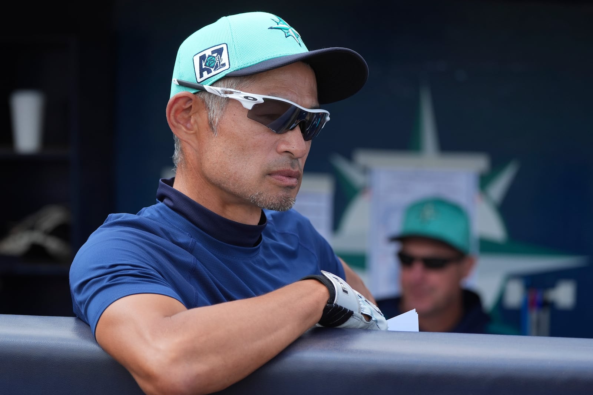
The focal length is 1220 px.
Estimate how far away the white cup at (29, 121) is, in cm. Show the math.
Edge pixels: (26, 89), (26, 153)
Physical span ~ 33.7 cm
Span in the image = 153 - 89 = 64 px
Distance = focal length * physical span / span in the image = 1220 * 33.7 / 64 = 642.4 cm
